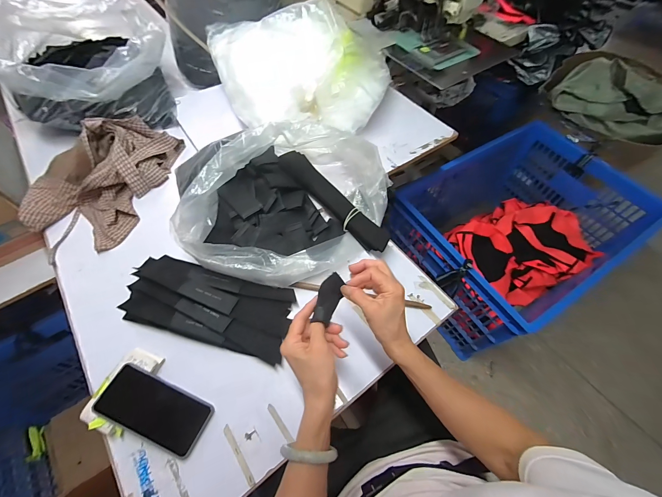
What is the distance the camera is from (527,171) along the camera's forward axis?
4.636 feet

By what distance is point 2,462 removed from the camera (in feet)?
2.87

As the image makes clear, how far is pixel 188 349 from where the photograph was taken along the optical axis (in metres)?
0.52

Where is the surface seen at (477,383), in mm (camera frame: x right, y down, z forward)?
(608, 558, 1181)

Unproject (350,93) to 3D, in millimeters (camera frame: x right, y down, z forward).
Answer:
(50, -386, 719)

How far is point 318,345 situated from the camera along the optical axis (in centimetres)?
35.9

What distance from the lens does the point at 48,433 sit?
3.264 ft

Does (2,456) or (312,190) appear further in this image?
(2,456)

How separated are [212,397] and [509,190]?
5.382 ft

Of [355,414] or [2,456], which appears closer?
[355,414]

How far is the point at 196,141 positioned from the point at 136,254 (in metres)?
0.33

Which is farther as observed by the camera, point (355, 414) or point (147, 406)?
point (355, 414)

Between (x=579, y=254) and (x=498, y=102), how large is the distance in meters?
0.85

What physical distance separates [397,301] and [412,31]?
98.6 centimetres

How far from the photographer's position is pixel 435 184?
4.174ft

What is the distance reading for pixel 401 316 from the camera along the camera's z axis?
1.248ft

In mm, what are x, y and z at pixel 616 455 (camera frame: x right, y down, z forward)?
(996, 720, 989)

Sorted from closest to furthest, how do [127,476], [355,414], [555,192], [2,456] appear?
1. [127,476]
2. [355,414]
3. [2,456]
4. [555,192]

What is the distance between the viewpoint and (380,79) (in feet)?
2.69

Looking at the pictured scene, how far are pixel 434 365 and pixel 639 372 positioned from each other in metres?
1.73

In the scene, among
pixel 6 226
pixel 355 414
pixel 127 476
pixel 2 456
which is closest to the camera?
pixel 127 476

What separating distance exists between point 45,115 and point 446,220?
5.032ft

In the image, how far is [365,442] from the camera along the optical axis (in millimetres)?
548
